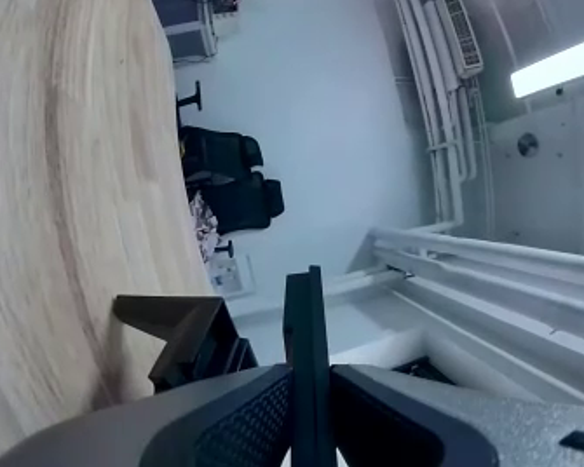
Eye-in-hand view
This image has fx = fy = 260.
* **pixel column 544, row 199 distance from lens (m):** 1.7
* **distance pixel column 365, row 28 to pixel column 544, row 199 (m):** 2.5
* **pixel column 292, row 209 depth estimate (m):** 2.5
